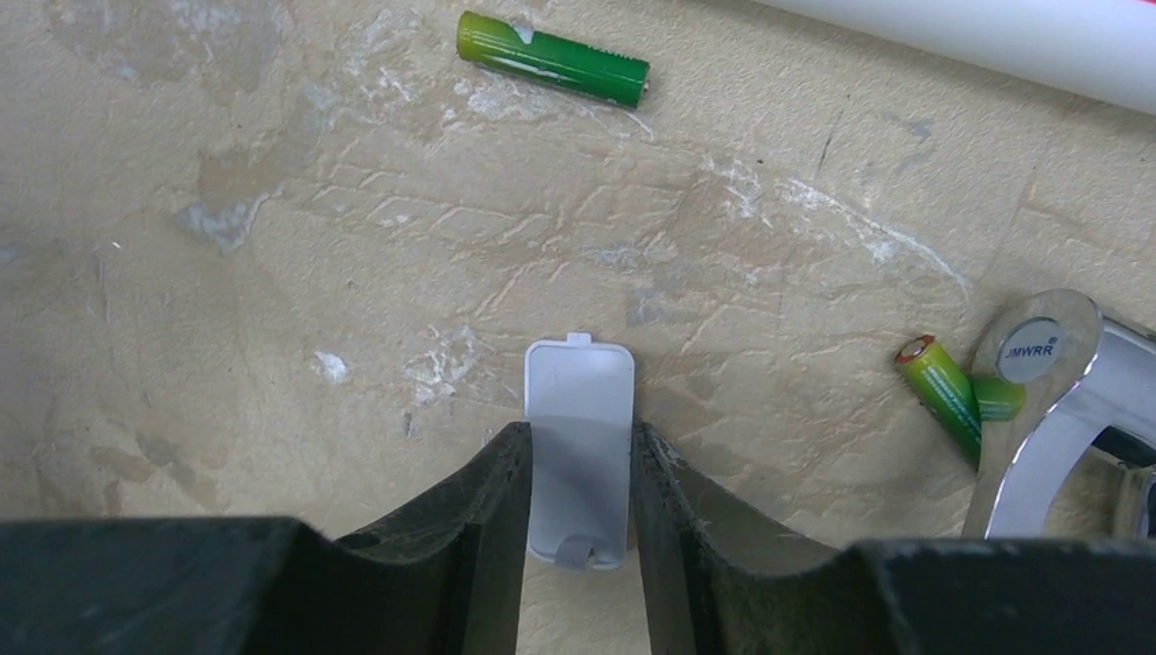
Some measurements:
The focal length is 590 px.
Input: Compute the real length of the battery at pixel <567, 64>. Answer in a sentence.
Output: I make the battery at pixel <567, 64> about 43 millimetres.
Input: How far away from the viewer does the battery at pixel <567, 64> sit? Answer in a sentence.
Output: It's 128 millimetres away.
